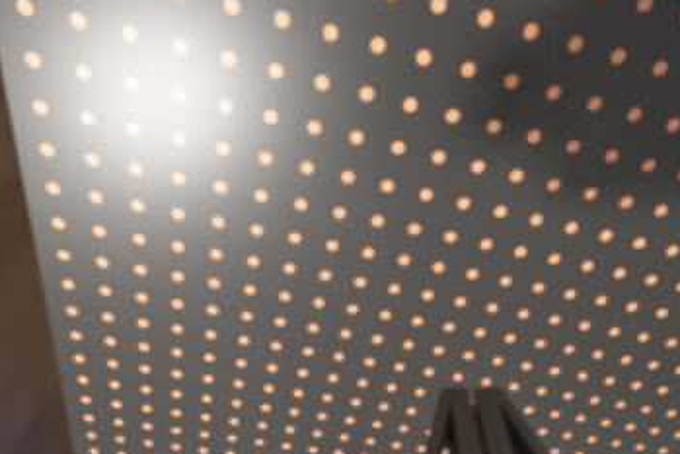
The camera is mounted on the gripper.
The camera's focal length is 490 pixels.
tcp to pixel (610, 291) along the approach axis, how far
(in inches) 3.0 in
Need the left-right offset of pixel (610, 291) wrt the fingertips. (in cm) right 6.4 cm
